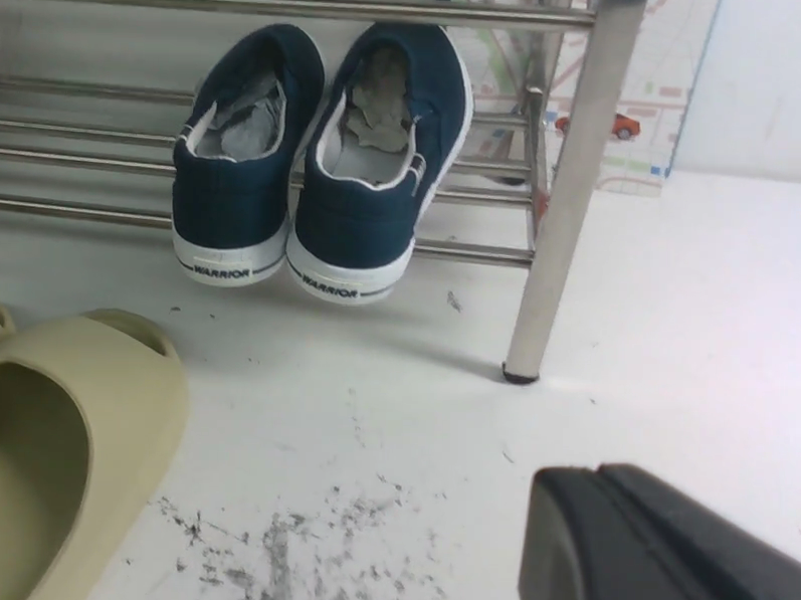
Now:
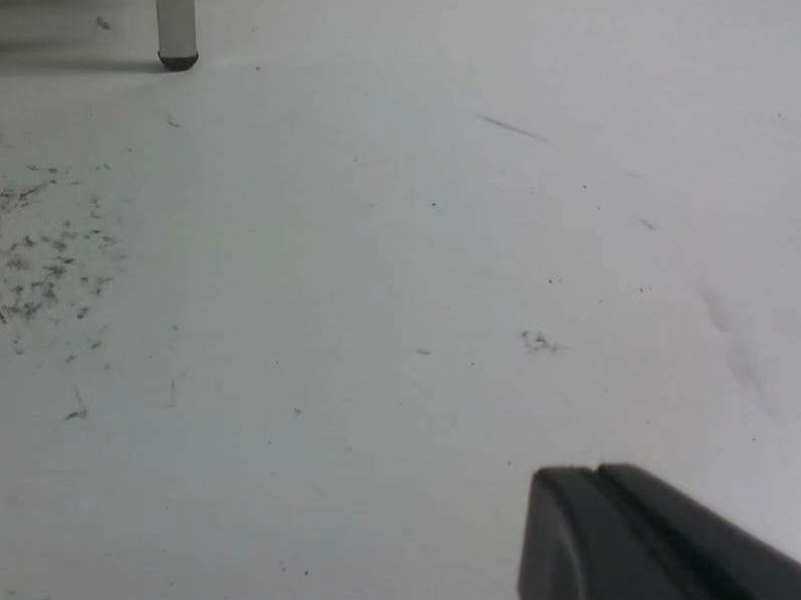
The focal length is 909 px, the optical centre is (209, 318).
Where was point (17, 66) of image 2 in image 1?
[376, 344]
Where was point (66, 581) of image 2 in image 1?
out of view
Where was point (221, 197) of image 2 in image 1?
hidden
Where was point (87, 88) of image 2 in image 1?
[435, 388]
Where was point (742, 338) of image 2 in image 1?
out of view
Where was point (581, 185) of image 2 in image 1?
out of view
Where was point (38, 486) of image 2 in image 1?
out of view
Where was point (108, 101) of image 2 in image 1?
[452, 410]
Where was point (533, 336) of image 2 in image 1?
out of view
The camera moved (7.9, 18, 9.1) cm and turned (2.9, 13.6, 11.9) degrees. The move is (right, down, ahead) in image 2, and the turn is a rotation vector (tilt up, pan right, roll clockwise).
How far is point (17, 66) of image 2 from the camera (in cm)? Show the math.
Same point in image 1: (376, 344)
Lens distortion: small
Corrected for the turn = (376, 344) rotated by (-2.9, -13.6, -11.9) degrees = (166, 377)
Shift in y = 377 - 66 = 311 px
Pixels from centre = 377 - 318 = 59 px
Depth = (focal length × move down - pixels from centre × move ahead) / shift = (909 × 18 - 59 × 9.1) / 311 = (16362 - 536.9) / 311 = 15825.1 / 311 = 50.9 cm
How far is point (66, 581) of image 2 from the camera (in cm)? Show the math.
Same point in image 1: out of view, so can't triangulate
Estimated depth ≈ 26.6 cm
